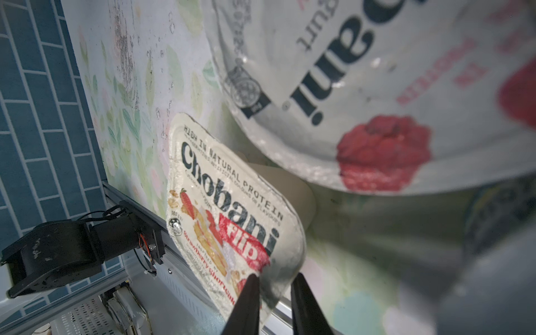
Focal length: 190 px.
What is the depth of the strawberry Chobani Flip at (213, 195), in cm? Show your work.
Physical size: about 10.5 cm
Edges: (170, 130), (281, 296)
Size in pixels = sqrt((281 - 170)^2 + (296 - 130)^2) = 200 px
Depth = focal length * physical size / size in pixels = 190 * 10.5 / 200 = 10.0 cm
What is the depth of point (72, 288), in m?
0.525
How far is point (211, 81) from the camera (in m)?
0.151
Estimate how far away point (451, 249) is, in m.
0.078
